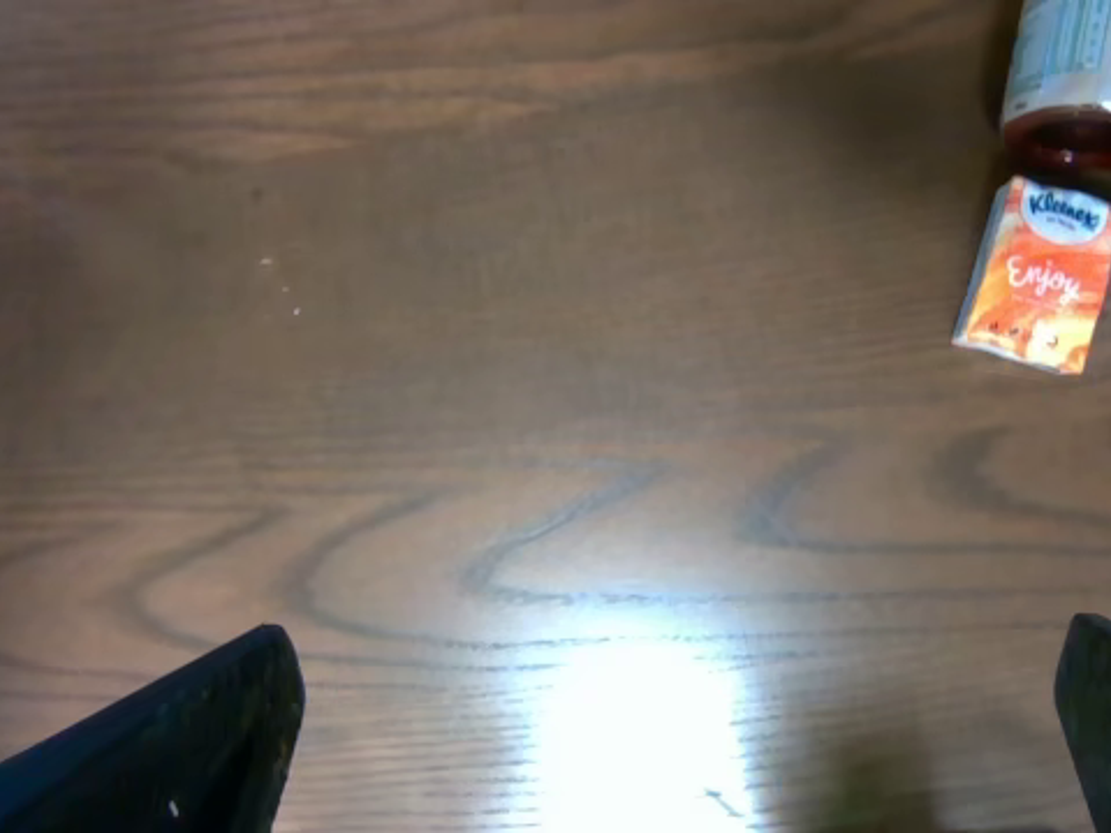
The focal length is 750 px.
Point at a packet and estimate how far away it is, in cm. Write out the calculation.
Position in the image: (1054, 230)
Opposite edges: (1016, 360), (1066, 189)
Apparent size = √((1066 - 1016)² + (360 - 189)²) = 178 px
Physical size ≈ 7.3 cm
Distance from the camera = focal length · physical size / apparent size = 750 · 7.3 / 178 = 30.8 cm
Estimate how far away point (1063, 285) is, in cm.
31.0
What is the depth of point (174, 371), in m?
0.387
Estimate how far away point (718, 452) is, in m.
0.357
